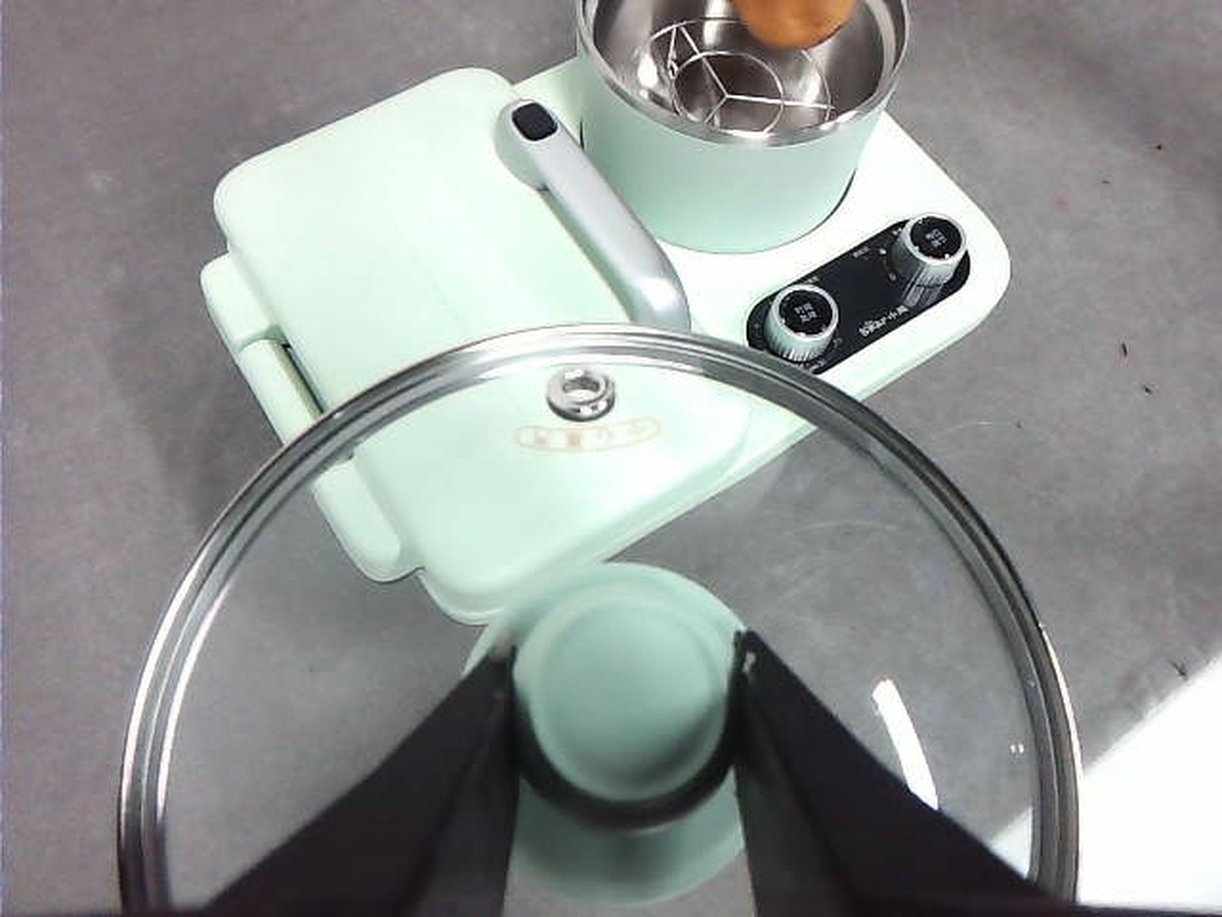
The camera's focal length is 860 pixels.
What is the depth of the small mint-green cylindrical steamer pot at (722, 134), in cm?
41.2
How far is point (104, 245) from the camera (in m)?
0.508
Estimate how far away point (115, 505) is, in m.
0.449
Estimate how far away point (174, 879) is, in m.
0.137
